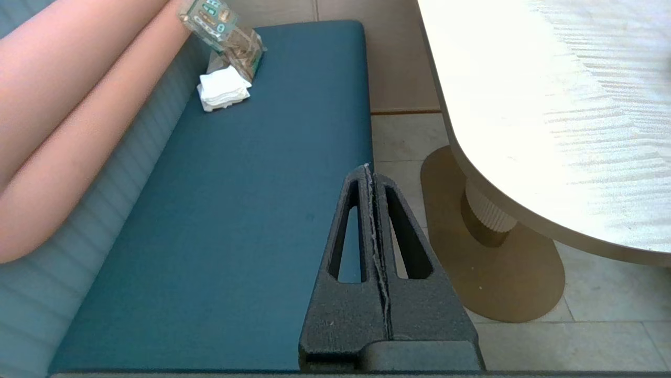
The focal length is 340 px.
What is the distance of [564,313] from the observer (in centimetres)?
98.1

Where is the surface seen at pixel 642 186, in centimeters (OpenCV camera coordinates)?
(28.2, -0.7, 31.4)

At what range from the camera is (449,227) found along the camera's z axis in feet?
3.84

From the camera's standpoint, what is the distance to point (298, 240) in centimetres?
63.3

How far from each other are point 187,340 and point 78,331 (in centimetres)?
18.8

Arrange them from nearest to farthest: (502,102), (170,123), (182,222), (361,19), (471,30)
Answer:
(502,102)
(471,30)
(182,222)
(170,123)
(361,19)

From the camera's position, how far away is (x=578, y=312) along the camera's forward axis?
98.1 cm

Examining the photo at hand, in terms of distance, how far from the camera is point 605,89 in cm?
41.4

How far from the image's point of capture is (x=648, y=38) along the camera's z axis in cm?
48.3

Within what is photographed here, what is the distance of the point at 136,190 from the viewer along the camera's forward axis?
2.377 ft

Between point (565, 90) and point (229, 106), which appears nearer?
point (565, 90)

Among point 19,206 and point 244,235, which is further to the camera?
point 244,235

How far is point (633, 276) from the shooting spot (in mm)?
1037

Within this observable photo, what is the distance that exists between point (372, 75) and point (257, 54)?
1.975 feet

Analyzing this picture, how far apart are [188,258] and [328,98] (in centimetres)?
53.9

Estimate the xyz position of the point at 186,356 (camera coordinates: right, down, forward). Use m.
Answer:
(-0.225, 0.244, 0.512)

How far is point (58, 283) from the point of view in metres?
0.53

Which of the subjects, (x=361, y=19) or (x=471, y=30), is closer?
(x=471, y=30)

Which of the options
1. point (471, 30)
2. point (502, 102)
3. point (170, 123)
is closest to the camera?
point (502, 102)

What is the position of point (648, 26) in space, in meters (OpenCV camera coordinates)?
(0.461, -0.246, 0.505)

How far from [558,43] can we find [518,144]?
24.5 centimetres

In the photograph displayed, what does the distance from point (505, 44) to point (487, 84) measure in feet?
0.37

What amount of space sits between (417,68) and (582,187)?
125.6 cm
